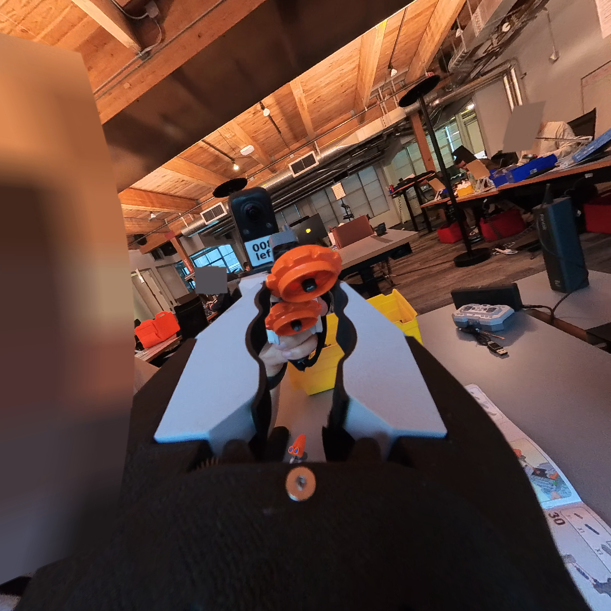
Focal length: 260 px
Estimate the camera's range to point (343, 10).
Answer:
215.4 cm
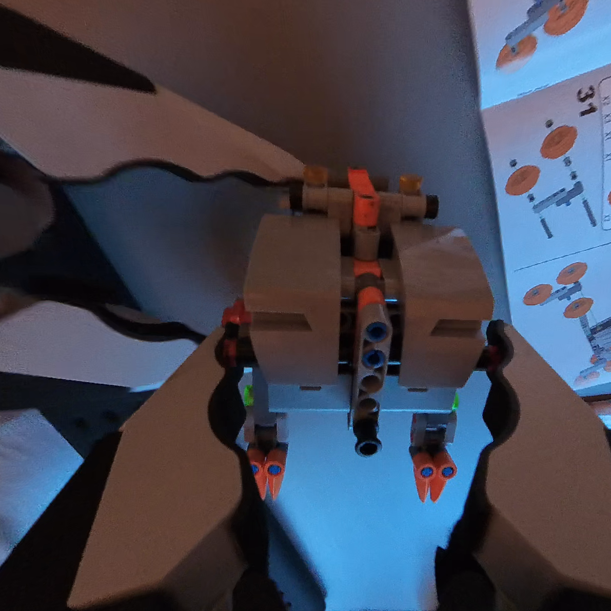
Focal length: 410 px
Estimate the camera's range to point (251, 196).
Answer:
23.4 cm
